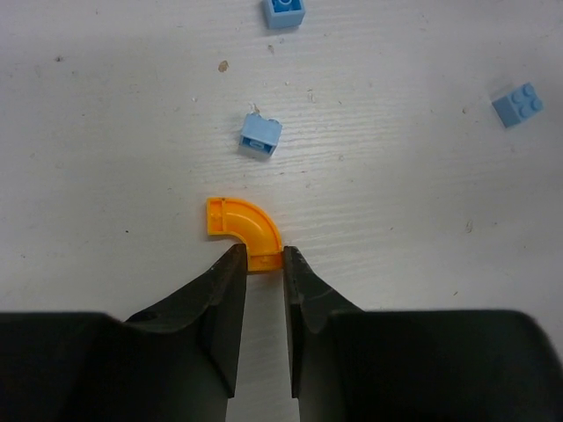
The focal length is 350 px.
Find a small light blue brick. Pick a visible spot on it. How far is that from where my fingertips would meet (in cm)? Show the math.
Where the fingertips would meet: at (269, 253), depth ≈ 14.9 cm
Small light blue brick: at (521, 105), depth ≈ 17.2 cm
Forward = object depth − fingertip depth = 17.2 − 14.9 = 2.3 cm
Right of the fingertips ≈ 12.6 cm
Down from the fingertips ≈ -7.2 cm
Total distance = √(forward² + right² + down²) = √(2.3² + 12.6² + (-7.2)²) = 14.7 cm
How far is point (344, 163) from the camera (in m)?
0.164
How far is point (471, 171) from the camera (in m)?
0.175
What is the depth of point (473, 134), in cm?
17.6
